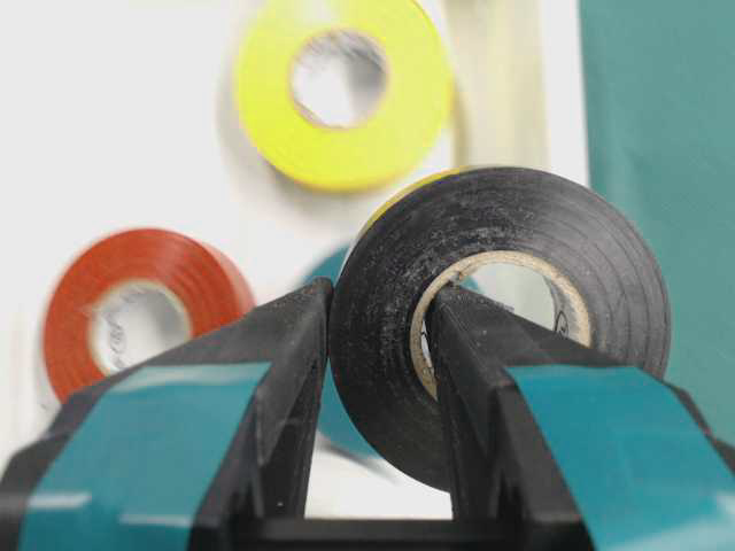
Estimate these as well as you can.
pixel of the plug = plug not visible
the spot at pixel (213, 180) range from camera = 27 cm
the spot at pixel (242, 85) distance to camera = 25 cm
